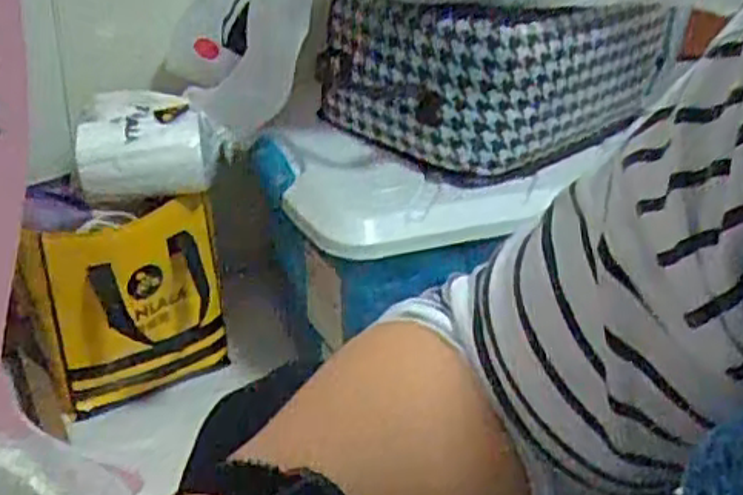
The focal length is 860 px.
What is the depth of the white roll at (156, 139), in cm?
97.1
